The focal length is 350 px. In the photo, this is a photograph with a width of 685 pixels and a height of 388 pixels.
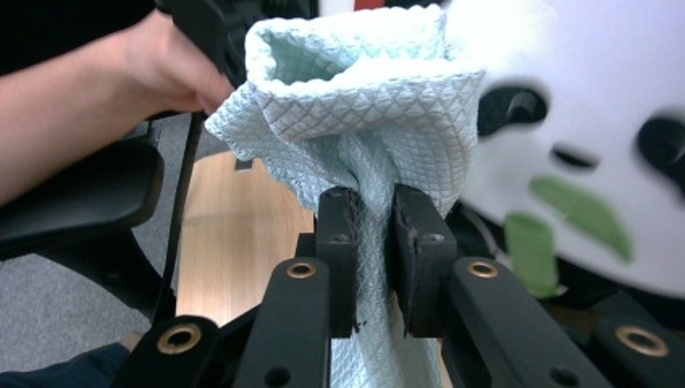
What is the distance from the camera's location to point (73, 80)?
0.226 metres

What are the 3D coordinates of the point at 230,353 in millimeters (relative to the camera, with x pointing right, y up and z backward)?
(-20, -29, -63)

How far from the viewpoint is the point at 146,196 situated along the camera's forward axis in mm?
279

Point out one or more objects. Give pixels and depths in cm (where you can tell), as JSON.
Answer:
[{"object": "sign", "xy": [582, 146]}, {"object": "cloth", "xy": [364, 105], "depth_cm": 7.5}]

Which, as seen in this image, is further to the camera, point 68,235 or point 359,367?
point 68,235

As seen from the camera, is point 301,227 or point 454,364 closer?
point 454,364

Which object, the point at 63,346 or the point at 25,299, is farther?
the point at 25,299

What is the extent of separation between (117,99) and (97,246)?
0.181 metres

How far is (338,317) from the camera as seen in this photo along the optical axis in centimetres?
7.7

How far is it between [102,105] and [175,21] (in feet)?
0.414

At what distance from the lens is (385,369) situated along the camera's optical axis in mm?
84

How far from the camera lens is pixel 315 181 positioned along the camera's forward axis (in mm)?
104

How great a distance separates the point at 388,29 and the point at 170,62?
5.80 inches

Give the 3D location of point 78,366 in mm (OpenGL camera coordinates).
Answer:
(-248, -162, -328)

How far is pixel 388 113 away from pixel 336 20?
0.079 feet

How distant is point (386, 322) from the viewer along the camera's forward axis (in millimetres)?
85

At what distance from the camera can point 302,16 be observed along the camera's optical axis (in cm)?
15.9

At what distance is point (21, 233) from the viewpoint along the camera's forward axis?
263 mm
